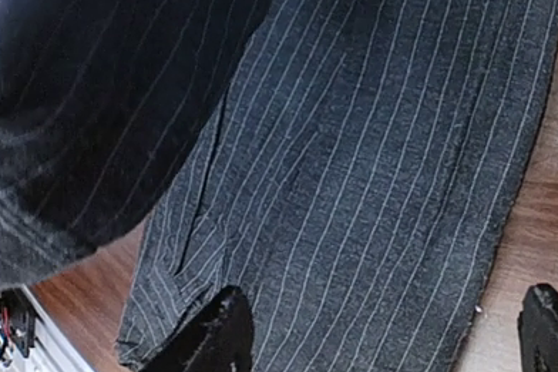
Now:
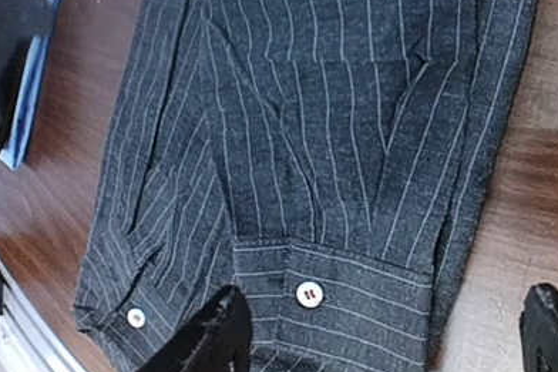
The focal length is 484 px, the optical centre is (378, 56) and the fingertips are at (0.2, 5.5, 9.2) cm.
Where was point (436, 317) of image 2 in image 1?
[450, 347]
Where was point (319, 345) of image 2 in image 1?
out of view
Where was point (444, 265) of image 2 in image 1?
[461, 302]
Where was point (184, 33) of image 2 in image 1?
[231, 92]
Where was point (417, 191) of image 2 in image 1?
[439, 240]
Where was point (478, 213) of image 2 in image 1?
[493, 255]
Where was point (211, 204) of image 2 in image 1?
[258, 249]
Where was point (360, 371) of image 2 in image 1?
out of view
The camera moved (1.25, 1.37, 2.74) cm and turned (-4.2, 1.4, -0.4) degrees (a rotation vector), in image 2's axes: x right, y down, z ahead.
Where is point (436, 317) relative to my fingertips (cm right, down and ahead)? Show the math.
In image 1: (450, 347)
Lens distortion: too large to triangulate
Estimated depth ~ 17.0 cm
Right of the camera ~ 2.3 cm
Down from the camera ~ 10.2 cm
Offset = (right, down, depth) - fingertips = (2.3, 10.2, 17.0) - (0.2, 5.5, 9.2) = (2.1, 4.7, 7.8) cm
If I closed now, would that point be between the fingertips? no
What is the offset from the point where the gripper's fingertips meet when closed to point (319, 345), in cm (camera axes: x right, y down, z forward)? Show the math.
In image 1: out of view, so can't triangulate
Estimated depth ~ 18.0 cm
Right of the camera ~ -2.5 cm
Down from the camera ~ 12.3 cm
Offset = (right, down, depth) - fingertips = (-2.5, 12.3, 18.0) - (0.2, 5.5, 9.2) = (-2.7, 6.8, 8.8) cm
If I closed now, would that point be between the fingertips? no
